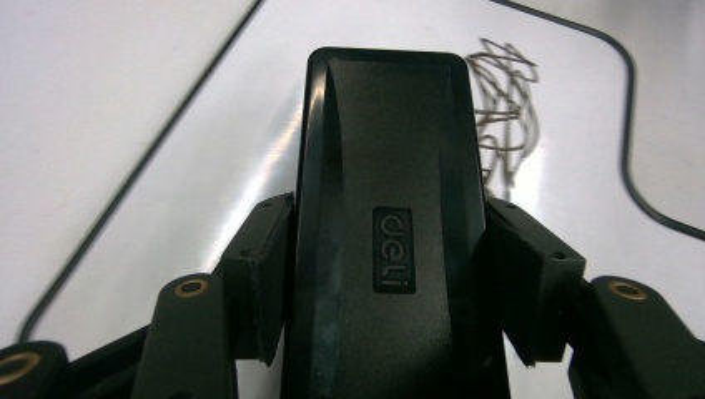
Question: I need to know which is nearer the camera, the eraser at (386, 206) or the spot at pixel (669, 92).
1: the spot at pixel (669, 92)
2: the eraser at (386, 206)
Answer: 2

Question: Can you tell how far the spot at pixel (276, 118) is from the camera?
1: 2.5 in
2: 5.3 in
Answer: 2

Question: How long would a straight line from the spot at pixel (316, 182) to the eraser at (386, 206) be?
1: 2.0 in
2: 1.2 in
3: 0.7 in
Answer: 3

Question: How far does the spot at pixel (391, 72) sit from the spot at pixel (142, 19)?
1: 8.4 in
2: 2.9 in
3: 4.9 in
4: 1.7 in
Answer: 3

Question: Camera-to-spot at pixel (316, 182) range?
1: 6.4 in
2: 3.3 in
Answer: 2

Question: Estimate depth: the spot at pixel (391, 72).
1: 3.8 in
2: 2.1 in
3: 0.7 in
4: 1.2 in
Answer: 1

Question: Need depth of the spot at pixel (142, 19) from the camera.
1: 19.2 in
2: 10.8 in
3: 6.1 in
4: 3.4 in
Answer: 3

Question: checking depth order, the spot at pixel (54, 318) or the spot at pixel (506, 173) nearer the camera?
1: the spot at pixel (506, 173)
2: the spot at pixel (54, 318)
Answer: 2

